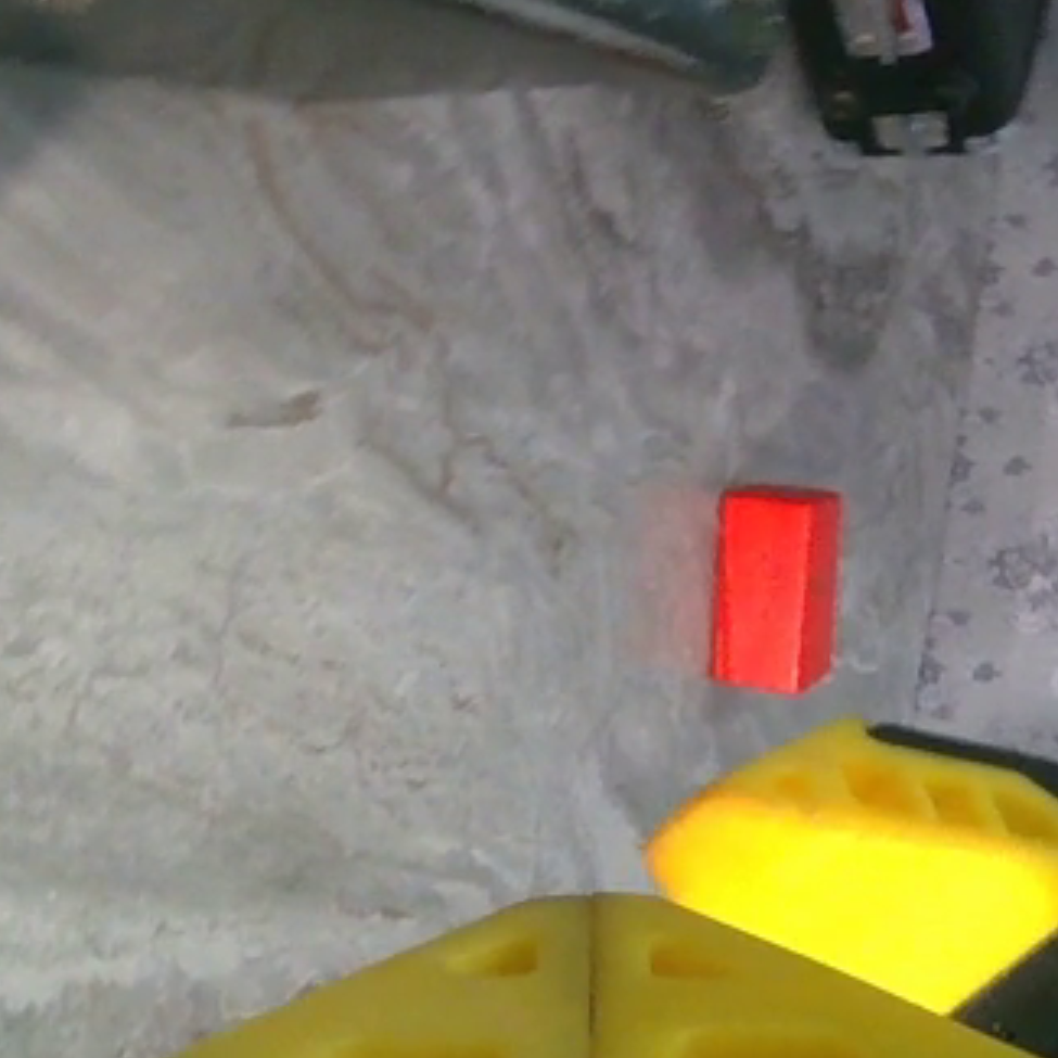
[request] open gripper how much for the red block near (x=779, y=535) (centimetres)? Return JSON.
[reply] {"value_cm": 3.7}
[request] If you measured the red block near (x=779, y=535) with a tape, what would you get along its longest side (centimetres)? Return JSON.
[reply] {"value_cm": 6.1}
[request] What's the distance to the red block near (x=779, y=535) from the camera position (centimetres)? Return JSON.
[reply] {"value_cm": 38.9}
